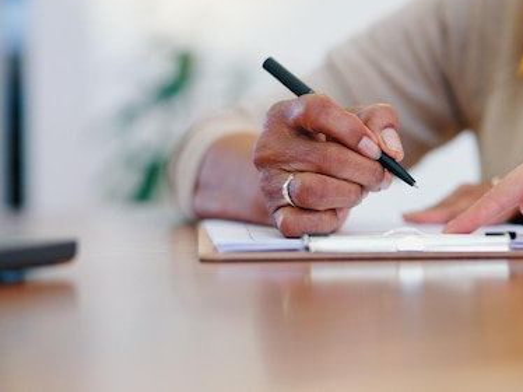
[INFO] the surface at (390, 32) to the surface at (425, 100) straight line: 7.0 cm
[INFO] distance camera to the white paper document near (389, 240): 87.3 cm
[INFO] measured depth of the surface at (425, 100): 146.5 cm
